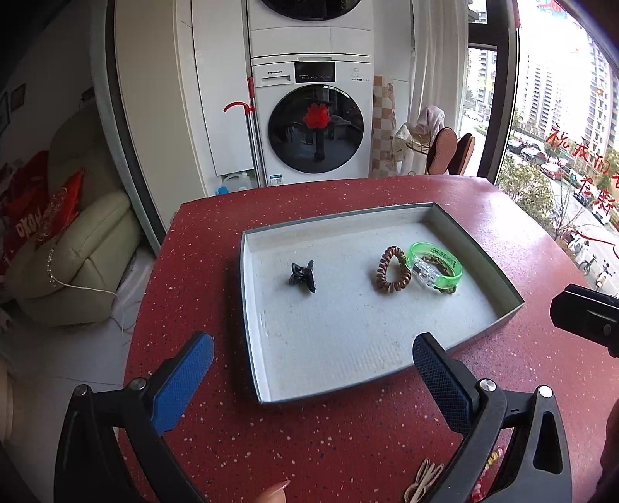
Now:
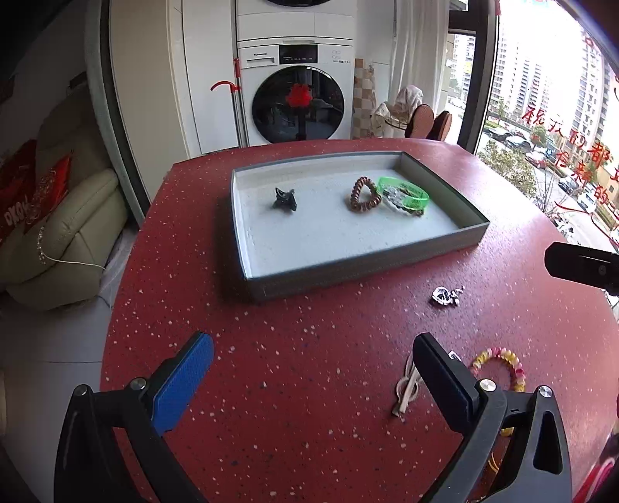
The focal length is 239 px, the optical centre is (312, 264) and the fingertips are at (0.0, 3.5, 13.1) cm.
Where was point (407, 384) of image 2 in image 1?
[416, 489]
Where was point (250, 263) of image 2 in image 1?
[265, 364]
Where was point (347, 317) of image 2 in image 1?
[365, 427]
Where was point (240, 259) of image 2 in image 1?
[252, 365]
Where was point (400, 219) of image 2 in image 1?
[431, 300]
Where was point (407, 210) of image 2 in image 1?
[439, 289]
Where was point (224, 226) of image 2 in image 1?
[234, 302]
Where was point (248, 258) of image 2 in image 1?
[262, 357]
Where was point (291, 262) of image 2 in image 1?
[308, 365]
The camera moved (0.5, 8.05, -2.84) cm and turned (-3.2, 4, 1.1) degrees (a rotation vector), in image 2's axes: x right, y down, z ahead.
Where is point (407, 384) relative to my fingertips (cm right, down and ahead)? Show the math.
Match in image 1: (416, 489)
Lens distortion: too large to triangulate
Depth by eye ≈ 15.5 cm
Right of the camera ≈ 7.3 cm
Down from the camera ≈ 9.0 cm
Offset = (right, down, depth) - fingertips = (7.3, 9.0, 15.5) - (0.0, 3.5, 13.1) = (7.3, 5.5, 2.4) cm
Would closing now pinch that exact spot? no
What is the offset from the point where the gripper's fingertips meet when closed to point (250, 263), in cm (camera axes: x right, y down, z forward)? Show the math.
Match in image 1: (265, 364)
Lens distortion: too large to triangulate
Depth by eye ≈ 23.8 cm
Right of the camera = (x - centre x) * depth / focal length = (250 - 312) * 23.8 / 239 = -6.2 cm
Down from the camera = (y - centre y) * depth / focal length = (263 - 264) * 23.8 / 239 = -0.1 cm
Offset = (right, down, depth) - fingertips = (-6.2, -0.1, 23.8) - (0.0, 3.5, 13.1) = (-6.2, -3.6, 10.7) cm
Would closing now pinch that exact spot? no
